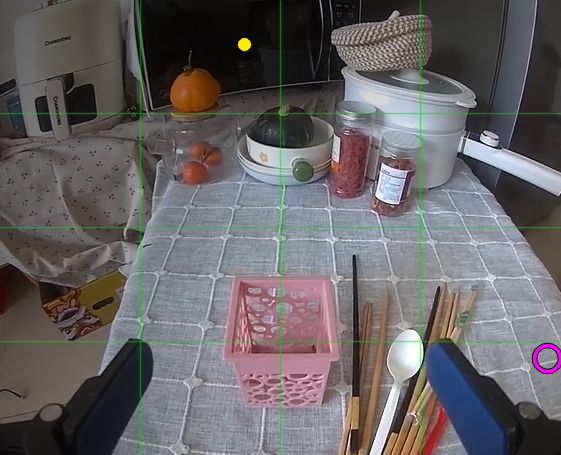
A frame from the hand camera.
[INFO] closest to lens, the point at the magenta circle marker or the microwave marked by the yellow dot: The point at the magenta circle marker.
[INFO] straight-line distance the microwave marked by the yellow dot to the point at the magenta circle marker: 0.683m.
